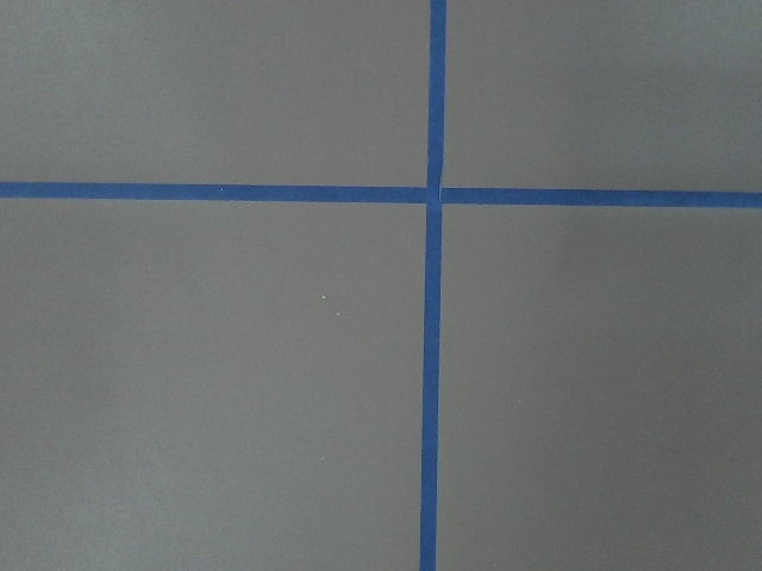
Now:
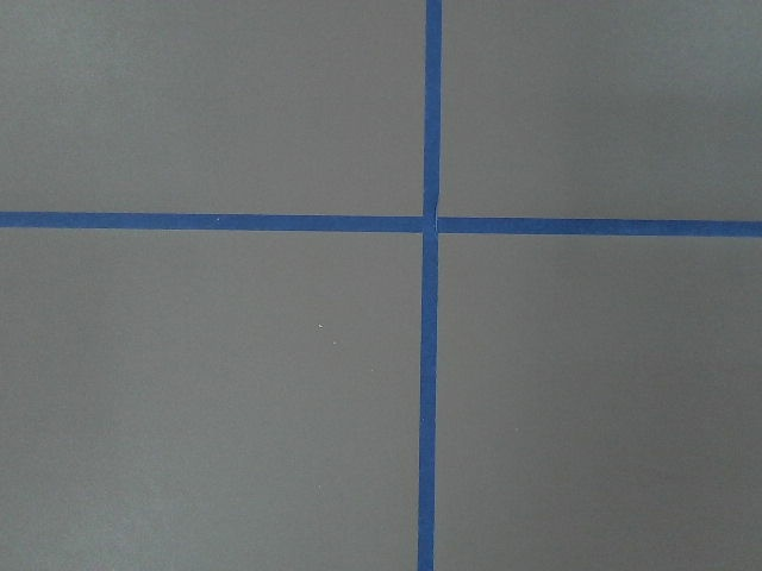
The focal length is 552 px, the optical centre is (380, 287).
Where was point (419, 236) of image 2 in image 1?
[423, 207]
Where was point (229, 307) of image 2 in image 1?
[232, 278]
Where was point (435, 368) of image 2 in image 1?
[438, 339]
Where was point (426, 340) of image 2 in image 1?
[430, 311]
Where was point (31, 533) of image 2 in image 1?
[33, 504]
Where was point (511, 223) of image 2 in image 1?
[515, 193]
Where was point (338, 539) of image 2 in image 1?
[341, 510]
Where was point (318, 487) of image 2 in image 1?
[321, 457]
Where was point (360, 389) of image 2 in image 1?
[363, 360]
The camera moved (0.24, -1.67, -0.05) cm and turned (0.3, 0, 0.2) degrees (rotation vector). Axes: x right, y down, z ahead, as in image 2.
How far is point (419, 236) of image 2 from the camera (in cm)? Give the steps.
In image 1: (423, 207)
Lens distortion: small
With the camera's turn undone = (423, 207) rotated by (-0.3, 0, -0.2) degrees = (423, 210)
Disparity in y = 210 − 236 = -26 px
Pixels from centre = 210 − 287 = -77 px
Depth = (focal length × move down − pixels from centre × move ahead) / disparity = (552 × (-1.67) − (-77) × (-0.05)) / (-26) = (-921.84 − 3.85) / (-26) = -925.69 / (-26) = 35.6 cm
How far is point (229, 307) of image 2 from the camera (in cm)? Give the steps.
In image 1: (232, 278)
Lens distortion: small
With the camera's turn undone = (232, 278) rotated by (-0.3, 0, -0.2) degrees = (232, 281)
Disparity in y = 281 − 307 = -26 px
Pixels from centre = 281 − 287 = -6 px
Depth = (focal length × move down − pixels from centre × move ahead) / disparity = (552 × (-1.67) − (-6) × (-0.05)) / (-26) = (-921.84 − 0.3) / (-26) = -922.14 / (-26) = 35.5 cm
